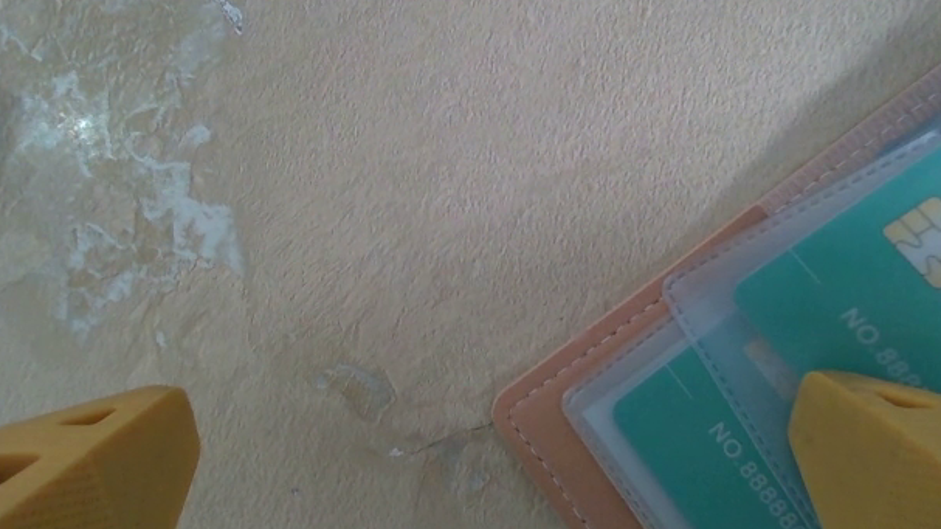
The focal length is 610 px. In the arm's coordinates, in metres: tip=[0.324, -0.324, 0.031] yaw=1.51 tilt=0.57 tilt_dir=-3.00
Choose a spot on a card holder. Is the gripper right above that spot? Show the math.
Card holder: pixel (613, 351)
Spot straight below the gripper: (495, 386)
Error right in the image ~ 0.021 m
Error up in the image ~ 0.006 m
Image right, in the arm's axes = (cos(yaw), sin(yaw)) = (cos(1.51), sin(1.51)) = (0.061, 0.998)
Image up, in the arm's axes = (-sin(yaw), cos(yaw)) = (-0.998, 0.061)
Move = error right * image right + error up * image up = 0.021 * (0.061, 0.998) + 0.006 * (-0.998, 0.061) = (-0.005, 0.021) m
New position = tip + move = (0.324, -0.324) + (-0.005, 0.021) = (0.319, -0.303) m
Length of the move = sqrt((-0.005)**2 + 0.021**2) = 0.022 m
Lined up (within 0.02 m)? 0.022 >= 0.02, so no
